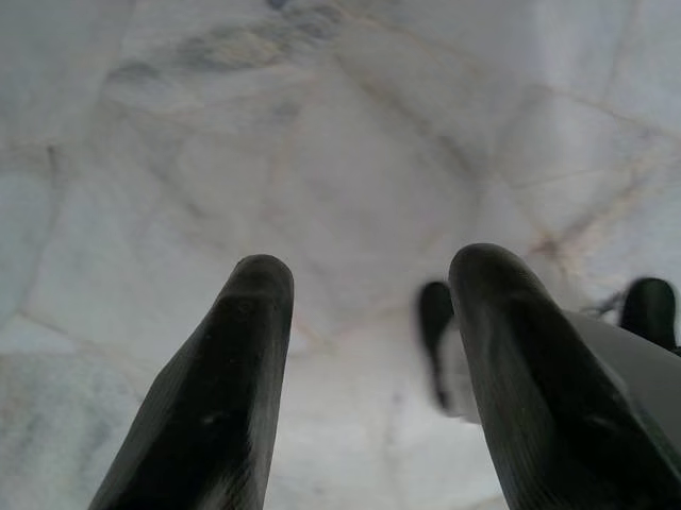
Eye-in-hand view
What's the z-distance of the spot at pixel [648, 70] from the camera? 25.2 in
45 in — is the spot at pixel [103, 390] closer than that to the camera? Yep
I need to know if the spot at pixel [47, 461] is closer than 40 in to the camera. Yep
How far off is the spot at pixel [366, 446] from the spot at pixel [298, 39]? 25.3 in
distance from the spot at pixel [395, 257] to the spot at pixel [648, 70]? 18.5 in
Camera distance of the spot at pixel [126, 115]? 28.7 in
